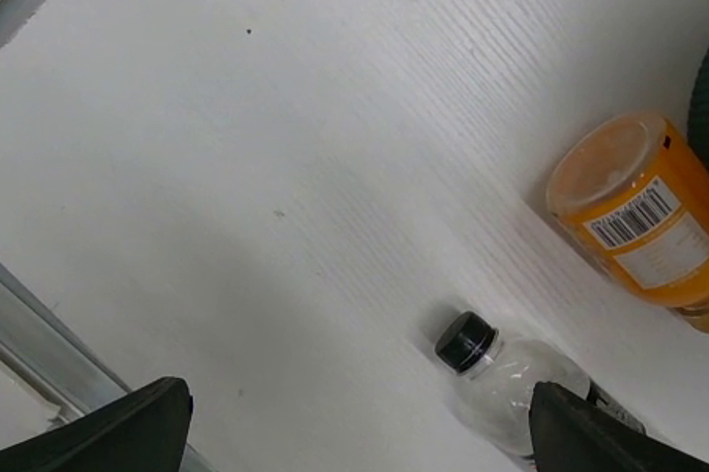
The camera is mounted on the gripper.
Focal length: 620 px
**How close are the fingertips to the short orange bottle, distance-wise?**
17.6 centimeters

